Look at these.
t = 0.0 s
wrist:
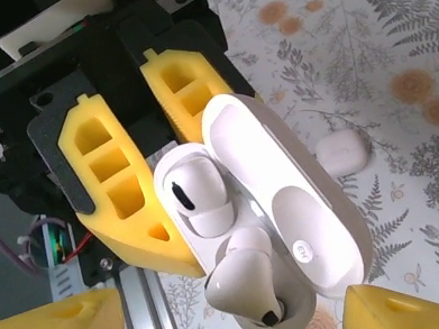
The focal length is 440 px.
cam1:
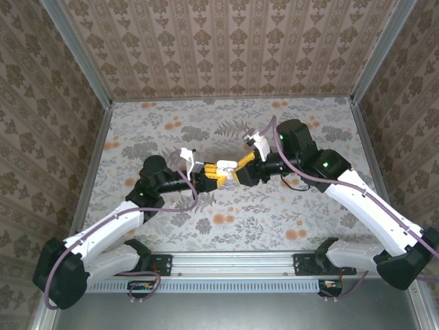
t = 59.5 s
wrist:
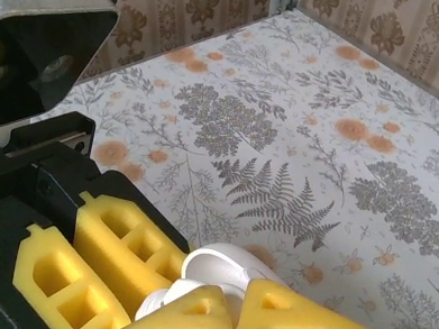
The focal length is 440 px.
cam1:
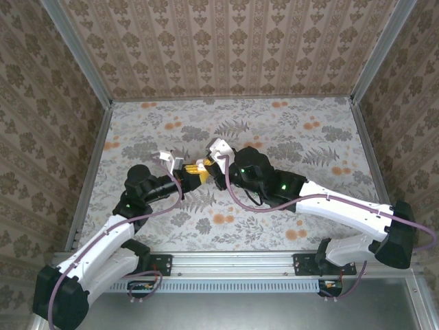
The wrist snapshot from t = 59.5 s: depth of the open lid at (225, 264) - 126 mm
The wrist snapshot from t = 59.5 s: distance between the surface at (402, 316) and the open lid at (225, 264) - 341 mm
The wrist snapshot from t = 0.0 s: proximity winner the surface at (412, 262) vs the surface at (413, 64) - the surface at (412, 262)
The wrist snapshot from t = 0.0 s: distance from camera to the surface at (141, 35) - 156 mm
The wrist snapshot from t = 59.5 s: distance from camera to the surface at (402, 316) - 403 mm
